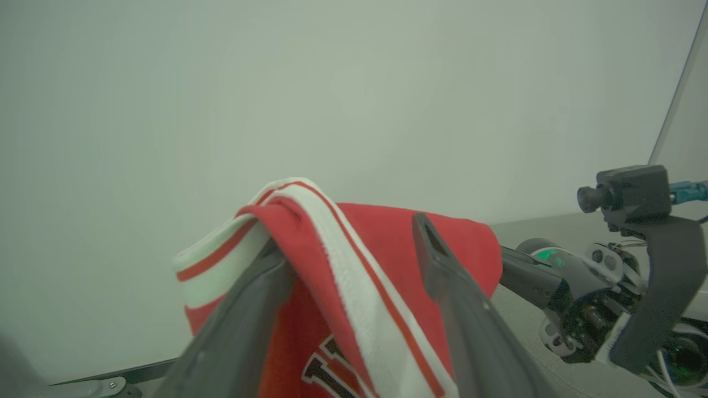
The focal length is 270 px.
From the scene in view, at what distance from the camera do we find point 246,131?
1.671 feet

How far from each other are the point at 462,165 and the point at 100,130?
803mm

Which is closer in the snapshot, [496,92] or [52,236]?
[52,236]

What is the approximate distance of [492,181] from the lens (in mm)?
850

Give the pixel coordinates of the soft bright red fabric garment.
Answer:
(387, 244)

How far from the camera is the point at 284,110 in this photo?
51.9 centimetres

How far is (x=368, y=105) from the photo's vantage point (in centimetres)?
58.4

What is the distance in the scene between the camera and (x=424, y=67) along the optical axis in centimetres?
59.1

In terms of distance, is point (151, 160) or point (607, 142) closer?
point (151, 160)

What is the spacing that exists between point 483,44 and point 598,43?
0.456 metres

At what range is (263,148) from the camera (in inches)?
21.10

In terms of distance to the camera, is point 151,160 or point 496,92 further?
point 496,92

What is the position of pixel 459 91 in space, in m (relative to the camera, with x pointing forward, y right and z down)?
(0.654, 0.259, -0.295)

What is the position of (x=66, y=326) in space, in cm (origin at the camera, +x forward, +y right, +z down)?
(51.5, -58.7, 23.6)

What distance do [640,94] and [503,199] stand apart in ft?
2.388

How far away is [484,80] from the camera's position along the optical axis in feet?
2.178

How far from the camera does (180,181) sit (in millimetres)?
498

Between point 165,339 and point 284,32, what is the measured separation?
717mm
